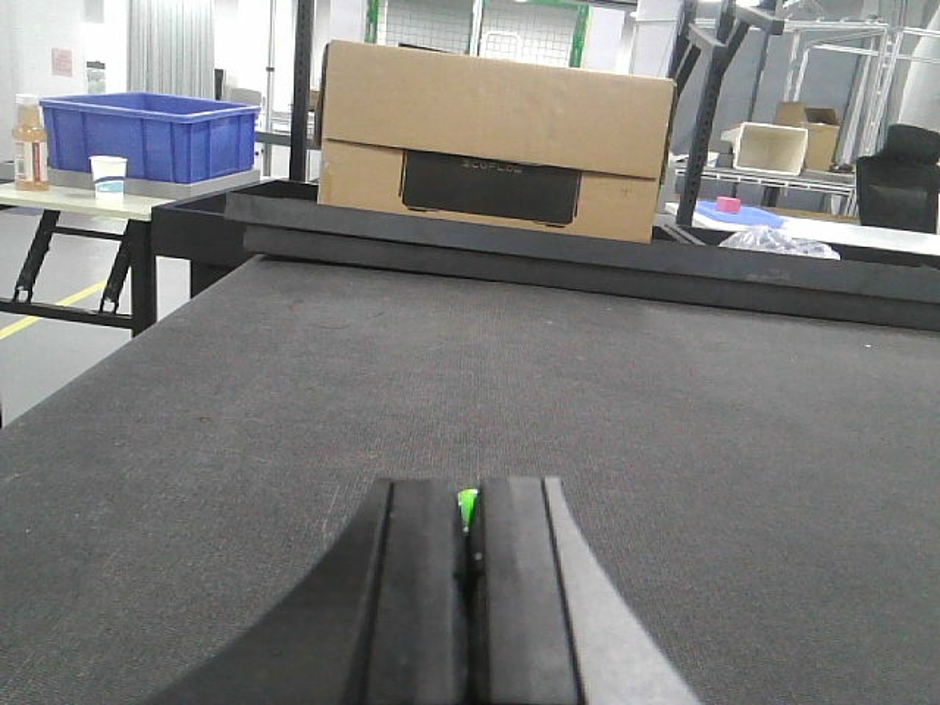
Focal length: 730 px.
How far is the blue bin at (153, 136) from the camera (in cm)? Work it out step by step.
Actual span ≈ 44.9 cm
Endpoints: (46, 125), (252, 147)
Span in the image = √((252 - 46)² + (147 - 125)²) = 207 px
Distance = focal length × actual span / span in the image = 730 × 44.9 / 207 = 158.3 cm
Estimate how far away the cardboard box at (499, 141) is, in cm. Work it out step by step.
Actual span ≈ 45.3 cm
Endpoints: (320, 120), (663, 162)
Span in the image = √((663 - 320)² + (162 - 120)²) = 346 px
Distance = focal length × actual span / span in the image = 730 × 45.3 / 346 = 95.6 cm
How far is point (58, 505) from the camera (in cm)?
39.8
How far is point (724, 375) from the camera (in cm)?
71.8
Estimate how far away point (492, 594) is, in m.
0.085
